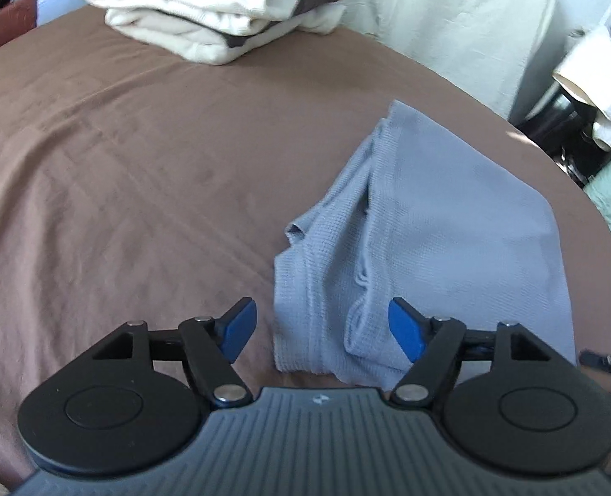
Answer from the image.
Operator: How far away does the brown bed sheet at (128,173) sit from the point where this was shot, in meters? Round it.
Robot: Around 0.20 meters
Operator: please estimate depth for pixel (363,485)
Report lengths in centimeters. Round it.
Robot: Around 4 centimeters
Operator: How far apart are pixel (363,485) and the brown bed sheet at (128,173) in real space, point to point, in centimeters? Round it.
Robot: Around 24 centimeters
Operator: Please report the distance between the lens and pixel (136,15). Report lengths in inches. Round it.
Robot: Around 10 inches
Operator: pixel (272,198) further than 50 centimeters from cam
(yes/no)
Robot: No
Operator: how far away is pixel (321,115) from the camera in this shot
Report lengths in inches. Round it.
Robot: Around 12 inches
